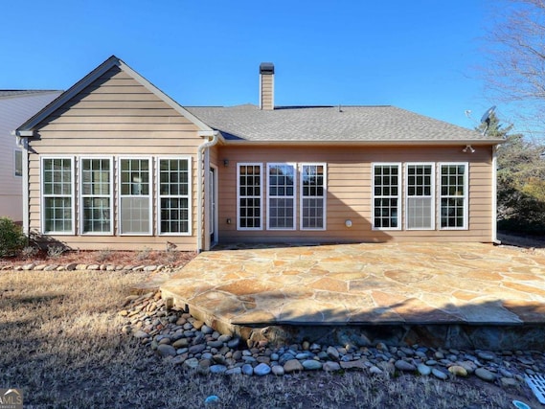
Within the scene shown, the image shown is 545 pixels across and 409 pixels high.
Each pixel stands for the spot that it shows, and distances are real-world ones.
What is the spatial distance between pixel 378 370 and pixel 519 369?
4.50ft

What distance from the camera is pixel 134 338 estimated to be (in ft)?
9.78

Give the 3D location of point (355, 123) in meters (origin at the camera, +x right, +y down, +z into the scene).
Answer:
(2.72, -2.67, 9.13)

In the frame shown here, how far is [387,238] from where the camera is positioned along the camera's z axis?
8079mm

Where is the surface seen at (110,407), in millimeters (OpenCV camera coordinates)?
(-1189, 1490, 2016)

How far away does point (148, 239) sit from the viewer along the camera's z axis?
6849 mm

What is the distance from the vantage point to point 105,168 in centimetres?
684

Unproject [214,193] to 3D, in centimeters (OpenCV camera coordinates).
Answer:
(-166, -33, 783)

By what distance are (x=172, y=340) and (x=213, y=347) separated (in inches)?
18.8

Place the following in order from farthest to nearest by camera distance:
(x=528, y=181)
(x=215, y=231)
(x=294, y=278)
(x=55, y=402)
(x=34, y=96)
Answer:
(x=34, y=96), (x=528, y=181), (x=215, y=231), (x=294, y=278), (x=55, y=402)

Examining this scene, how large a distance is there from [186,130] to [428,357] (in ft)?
20.7

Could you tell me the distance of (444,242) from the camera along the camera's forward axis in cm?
794

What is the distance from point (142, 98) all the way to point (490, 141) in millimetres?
9129

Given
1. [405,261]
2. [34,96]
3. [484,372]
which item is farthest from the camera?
[34,96]

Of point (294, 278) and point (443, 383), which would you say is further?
point (294, 278)

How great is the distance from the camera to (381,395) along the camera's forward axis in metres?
2.20

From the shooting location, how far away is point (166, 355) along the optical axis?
2.72 m

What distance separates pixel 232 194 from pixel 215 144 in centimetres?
154

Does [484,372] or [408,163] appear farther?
[408,163]

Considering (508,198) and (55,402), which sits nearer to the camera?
(55,402)

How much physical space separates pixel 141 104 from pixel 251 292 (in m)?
5.51

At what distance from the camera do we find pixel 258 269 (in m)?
5.01

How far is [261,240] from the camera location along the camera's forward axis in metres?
8.07
